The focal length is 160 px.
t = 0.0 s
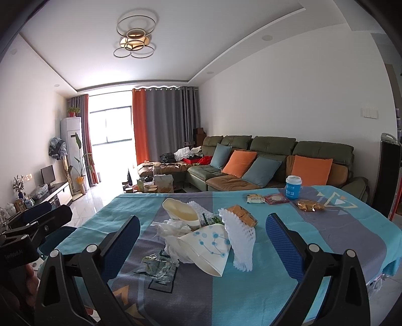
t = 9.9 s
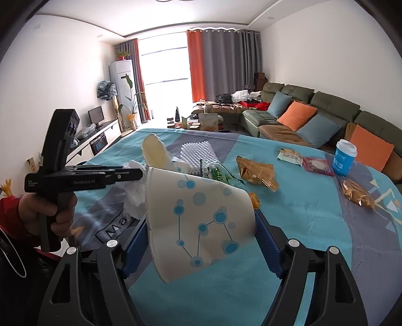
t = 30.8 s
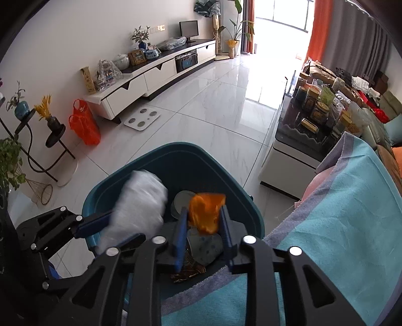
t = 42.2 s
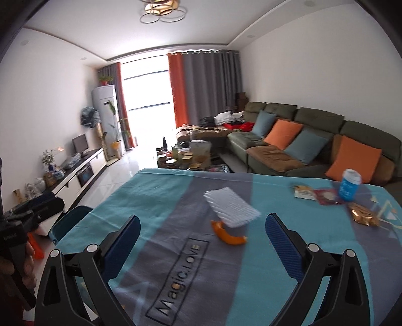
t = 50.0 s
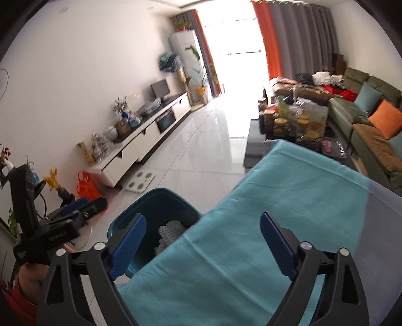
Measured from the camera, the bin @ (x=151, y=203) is 0.40 metres away.
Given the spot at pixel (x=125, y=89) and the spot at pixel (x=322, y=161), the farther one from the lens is the spot at pixel (x=125, y=89).
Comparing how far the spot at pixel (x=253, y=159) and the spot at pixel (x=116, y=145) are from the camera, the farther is the spot at pixel (x=116, y=145).
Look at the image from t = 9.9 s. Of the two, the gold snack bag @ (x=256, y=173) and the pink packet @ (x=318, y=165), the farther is the pink packet.
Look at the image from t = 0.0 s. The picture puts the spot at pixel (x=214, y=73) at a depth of 2.94 metres.
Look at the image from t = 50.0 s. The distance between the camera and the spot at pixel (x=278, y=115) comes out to 0.90 metres.
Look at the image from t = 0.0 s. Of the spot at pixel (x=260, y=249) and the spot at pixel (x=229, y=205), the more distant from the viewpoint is the spot at pixel (x=229, y=205).
